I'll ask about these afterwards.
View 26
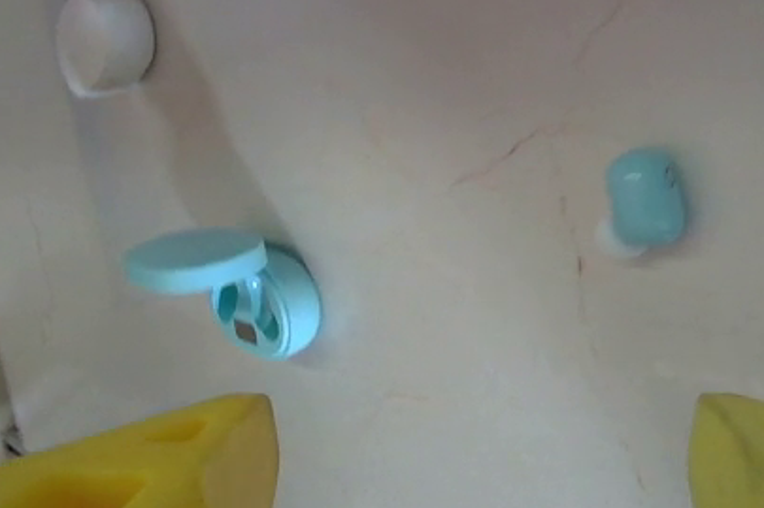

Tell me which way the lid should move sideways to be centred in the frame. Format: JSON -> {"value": "right"}
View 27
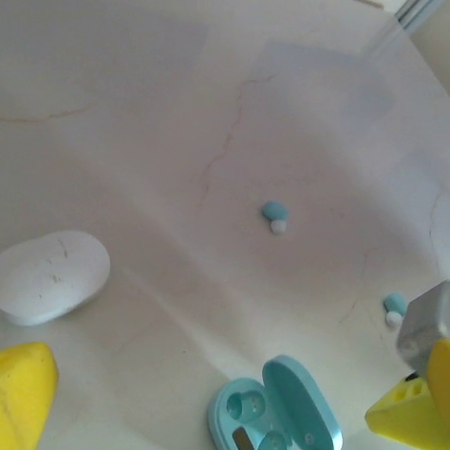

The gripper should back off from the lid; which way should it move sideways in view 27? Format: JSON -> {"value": "left"}
